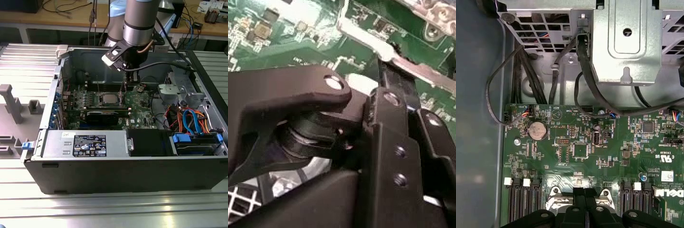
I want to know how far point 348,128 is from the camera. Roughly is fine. 5 in
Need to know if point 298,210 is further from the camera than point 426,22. No
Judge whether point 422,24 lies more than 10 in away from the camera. No
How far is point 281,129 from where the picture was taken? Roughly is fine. 4 in
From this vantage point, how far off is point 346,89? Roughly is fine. 5 in
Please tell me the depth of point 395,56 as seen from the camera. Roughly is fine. 6 in
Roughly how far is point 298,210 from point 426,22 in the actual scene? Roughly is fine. 6 in
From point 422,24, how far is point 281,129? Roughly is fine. 5 in
